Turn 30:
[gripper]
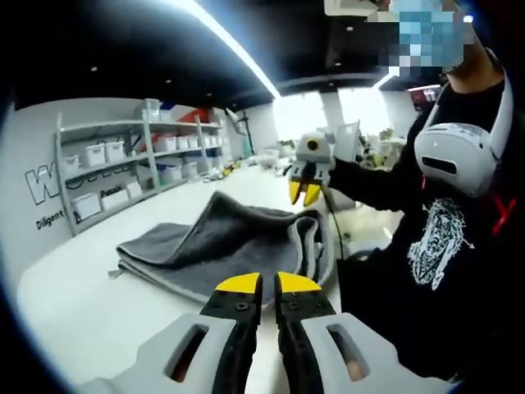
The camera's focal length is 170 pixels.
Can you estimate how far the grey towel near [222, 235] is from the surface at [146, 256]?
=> approx. 14.3 cm
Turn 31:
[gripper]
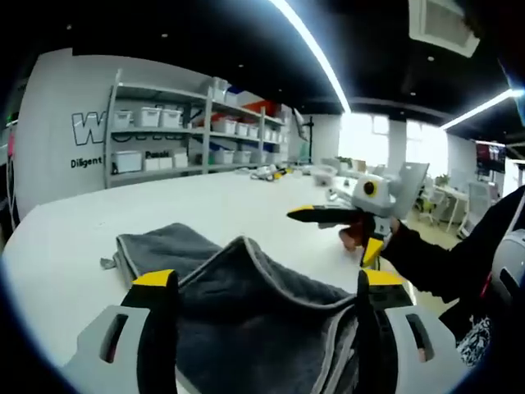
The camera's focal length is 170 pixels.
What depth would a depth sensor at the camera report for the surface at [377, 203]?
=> approx. 24.0 cm
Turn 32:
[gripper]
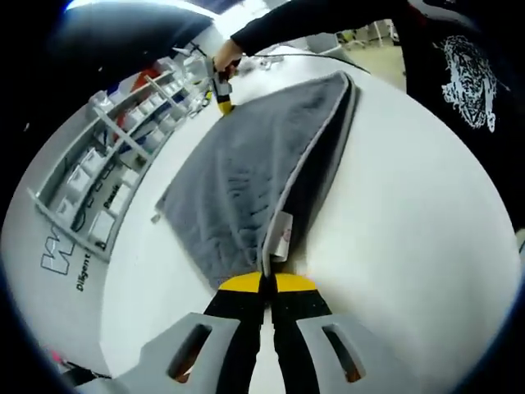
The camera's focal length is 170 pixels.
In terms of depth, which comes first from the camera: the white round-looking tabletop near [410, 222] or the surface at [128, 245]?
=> the white round-looking tabletop near [410, 222]
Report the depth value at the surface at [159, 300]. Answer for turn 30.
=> approx. 16.4 cm
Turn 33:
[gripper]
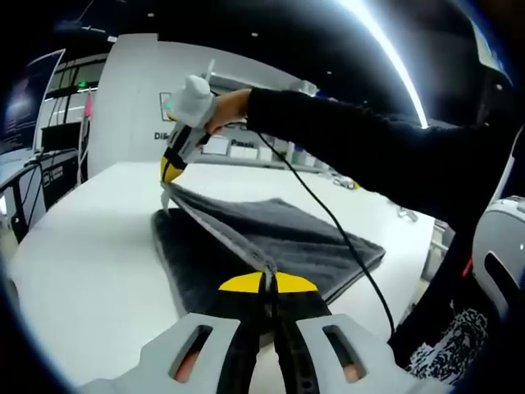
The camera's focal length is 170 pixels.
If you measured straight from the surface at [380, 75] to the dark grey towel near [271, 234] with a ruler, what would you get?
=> approx. 375.2 cm
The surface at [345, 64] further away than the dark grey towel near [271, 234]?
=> yes
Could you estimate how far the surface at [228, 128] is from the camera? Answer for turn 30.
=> approx. 537.8 cm
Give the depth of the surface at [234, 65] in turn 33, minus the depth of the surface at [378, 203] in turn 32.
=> 227.6 cm
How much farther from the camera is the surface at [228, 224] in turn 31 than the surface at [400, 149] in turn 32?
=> 31.4 cm
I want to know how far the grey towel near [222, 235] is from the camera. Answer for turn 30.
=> approx. 23.3 cm
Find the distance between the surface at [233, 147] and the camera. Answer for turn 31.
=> approx. 389.4 cm
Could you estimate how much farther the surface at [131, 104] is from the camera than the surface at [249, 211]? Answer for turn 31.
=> approx. 114.3 cm
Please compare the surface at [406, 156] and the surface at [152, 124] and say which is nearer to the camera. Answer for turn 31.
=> the surface at [152, 124]
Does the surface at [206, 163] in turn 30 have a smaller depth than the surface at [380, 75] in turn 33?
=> no
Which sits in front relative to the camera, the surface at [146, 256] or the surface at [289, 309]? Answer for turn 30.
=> the surface at [289, 309]
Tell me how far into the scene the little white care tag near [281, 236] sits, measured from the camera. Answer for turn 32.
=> approx. 11.6 cm
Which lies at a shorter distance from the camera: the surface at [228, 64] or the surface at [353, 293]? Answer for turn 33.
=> the surface at [353, 293]
